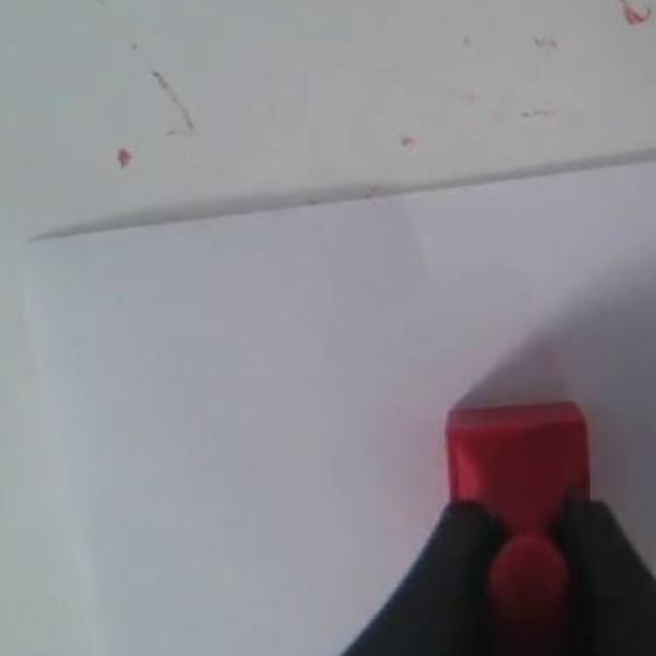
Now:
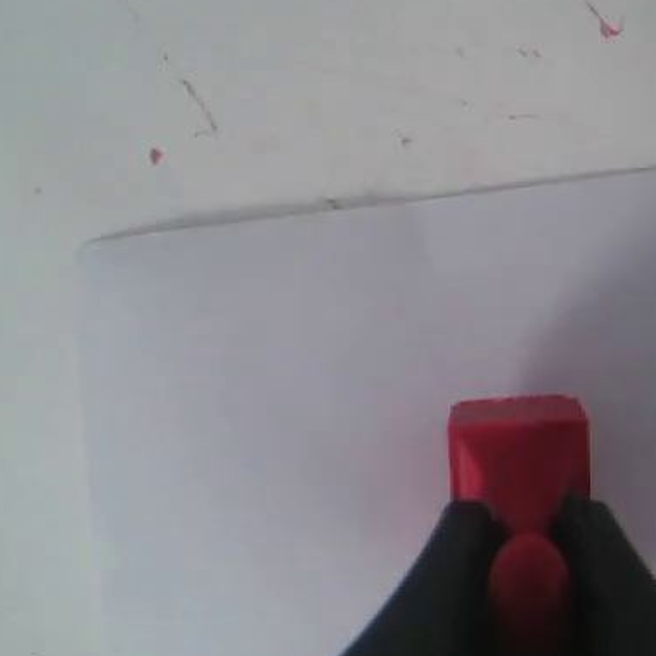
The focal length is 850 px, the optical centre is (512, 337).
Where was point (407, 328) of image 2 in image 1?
[383, 315]
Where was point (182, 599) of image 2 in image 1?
[107, 650]
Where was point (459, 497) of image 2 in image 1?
on the gripper
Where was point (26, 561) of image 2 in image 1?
out of view
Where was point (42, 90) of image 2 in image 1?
out of view
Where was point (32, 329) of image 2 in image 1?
out of view
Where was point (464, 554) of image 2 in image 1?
on the gripper
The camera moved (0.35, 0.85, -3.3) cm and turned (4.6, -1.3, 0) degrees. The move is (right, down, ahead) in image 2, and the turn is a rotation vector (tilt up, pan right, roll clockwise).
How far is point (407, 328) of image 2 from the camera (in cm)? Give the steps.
In image 1: (383, 315)
Lens distortion: small
With the camera's turn undone = (383, 315) rotated by (-4.6, 1.3, 0) degrees = (403, 383)
Parallax in y = 383 - 328 = 55 px
Pixels from centre = 383 - 337 = 46 px
Depth = (focal length * move down - pixels from centre * move ahead) / parallax = (850 * 0.85 - 46 * (-3.3)) / 55 = (722.5 - (-151.8)) / 55 = 874.3 / 55 = 15.9 cm
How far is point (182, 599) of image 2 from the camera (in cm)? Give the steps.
In image 1: (107, 650)
Lens distortion: small
With the camera's turn undone = (107, 650) rotated by (-4.6, 1.3, 0) degrees = (117, 726)
Parallax in y = 726 - 599 = 127 px
Pixels from centre = 726 - 337 = 389 px
Depth = (focal length * move down - pixels from centre * move ahead) / parallax = (850 * 0.85 - 389 * (-3.3)) / 127 = (722.5 - (-1283.7)) / 127 = 2006.2 / 127 = 15.8 cm
